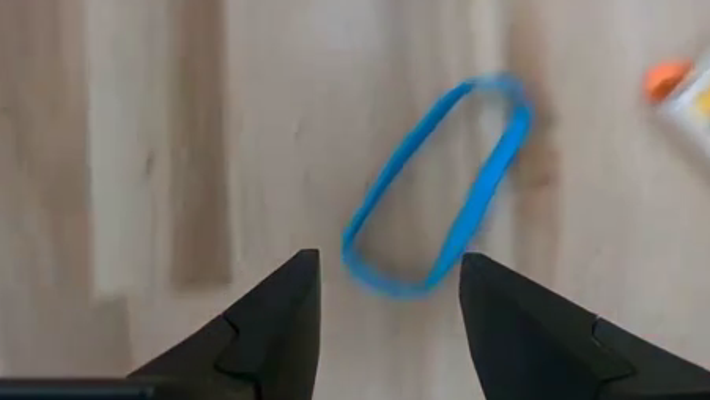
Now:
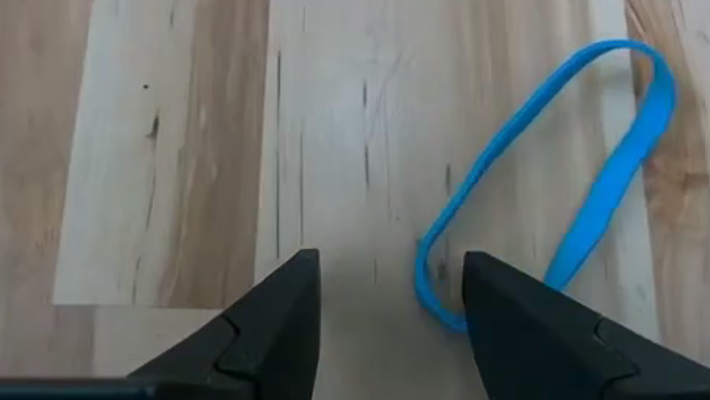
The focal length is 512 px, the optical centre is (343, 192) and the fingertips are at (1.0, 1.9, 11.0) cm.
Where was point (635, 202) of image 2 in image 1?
[501, 198]
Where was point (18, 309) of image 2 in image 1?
[68, 299]
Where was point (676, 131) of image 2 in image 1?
[533, 143]
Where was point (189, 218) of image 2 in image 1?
[184, 227]
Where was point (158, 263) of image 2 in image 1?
[166, 260]
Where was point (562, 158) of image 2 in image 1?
[450, 161]
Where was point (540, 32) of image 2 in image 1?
[433, 62]
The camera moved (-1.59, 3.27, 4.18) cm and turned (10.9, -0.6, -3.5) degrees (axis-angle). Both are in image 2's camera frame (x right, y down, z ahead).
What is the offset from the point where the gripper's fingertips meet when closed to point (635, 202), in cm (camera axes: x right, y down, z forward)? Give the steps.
Match in image 1: (501, 198)
Lens distortion: small
Without the rotation = (501, 198) rotated by (-10.9, 0.6, 3.5) degrees = (507, 307)
Disparity in x = 507 - 635 = -128 px
Pixels from centre = 507 - 343 = 164 px
Depth = (focal length × move right - pixels from centre × move ahead) / disparity = (512 × (-1.59) - 164 × 4.18) / (-128) = (-814.08 - 685.52) / (-128) = -1499.6 / (-128) = 11.7 cm
Right of the camera = (x - centre x) × depth / focal length = (635 - 343) × 11.7 / 512 = 6.7 cm
Down from the camera = (y - centre y) × depth / focal length = (202 - 192) × 11.7 / 512 = 0.2 cm
From the fingertips = (right, down, depth) - fingertips = (6.7, 0.2, 11.7) - (1.0, 1.9, 11.0) = (5.7, -1.7, 0.7) cm
Between the fingers? no
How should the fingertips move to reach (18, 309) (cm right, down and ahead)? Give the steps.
Match in image 1: (68, 299)
Lens distortion: small
Without the rotation = (68, 299) rotated by (-10.9, 0.6, 3.5) degrees = (50, 387)
Disparity in y = 387 - 309 = 78 px
Pixels from centre = 387 - 192 = 195 px
Depth = (focal length × move down - pixels from centre × move ahead) / disparity = (512 × 3.27 - 195 × 4.18) / 78 = (1674.24 - 815.1) / 78 = 859.14 / 78 = 11.0 cm
Right of the camera = (x - centre x) × depth / focal length = (18 - 343) × 11.0 / 512 = -7.0 cm
Down from the camera = (y - centre y) × depth / focal length = (309 - 192) × 11.0 / 512 = 2.5 cm
From the fingertips = (right, down, depth) - fingertips = (-7.0, 2.5, 11.0) - (1.0, 1.9, 11.0) = (-8.0, 0.6, 0.0) cm
Between the fingers? no
